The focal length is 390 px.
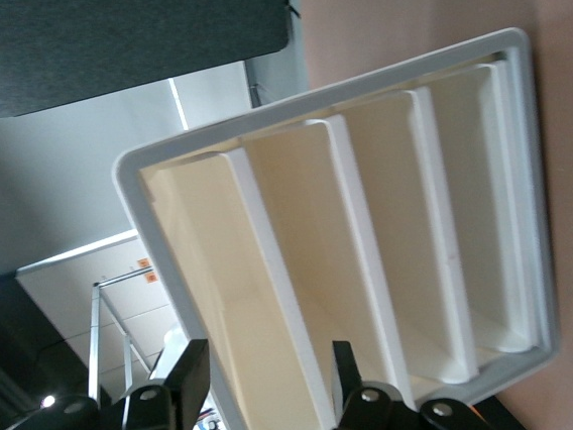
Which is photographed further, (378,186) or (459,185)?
(459,185)

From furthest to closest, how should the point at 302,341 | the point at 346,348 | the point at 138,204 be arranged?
the point at 302,341 → the point at 138,204 → the point at 346,348

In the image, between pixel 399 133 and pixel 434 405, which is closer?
pixel 434 405

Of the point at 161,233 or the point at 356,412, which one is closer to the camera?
the point at 356,412

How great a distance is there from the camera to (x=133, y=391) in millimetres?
117

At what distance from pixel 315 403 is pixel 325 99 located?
0.704 ft

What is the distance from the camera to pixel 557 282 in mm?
319

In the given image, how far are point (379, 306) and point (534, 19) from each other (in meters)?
0.229

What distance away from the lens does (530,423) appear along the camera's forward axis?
407 mm

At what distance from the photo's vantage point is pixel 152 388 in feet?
0.387

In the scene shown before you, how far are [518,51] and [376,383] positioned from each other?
26.1cm

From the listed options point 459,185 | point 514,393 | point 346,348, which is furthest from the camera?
point 514,393

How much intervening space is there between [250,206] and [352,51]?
369 mm

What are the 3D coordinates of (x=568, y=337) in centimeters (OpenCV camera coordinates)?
(24.1, 10.5, 32.4)

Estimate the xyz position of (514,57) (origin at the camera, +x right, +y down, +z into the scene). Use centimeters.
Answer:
(16.1, -11.1, 27.3)

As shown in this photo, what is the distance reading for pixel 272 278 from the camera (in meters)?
0.256

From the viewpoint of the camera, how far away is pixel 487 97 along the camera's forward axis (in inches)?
11.59

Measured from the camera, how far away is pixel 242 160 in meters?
0.240

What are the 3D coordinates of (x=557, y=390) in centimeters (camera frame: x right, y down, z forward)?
(25.4, 16.4, 35.5)

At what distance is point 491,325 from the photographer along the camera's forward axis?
367 millimetres

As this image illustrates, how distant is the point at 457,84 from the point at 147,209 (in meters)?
0.235

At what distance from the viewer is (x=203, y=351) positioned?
0.151 meters

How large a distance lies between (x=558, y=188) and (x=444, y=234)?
0.093 meters
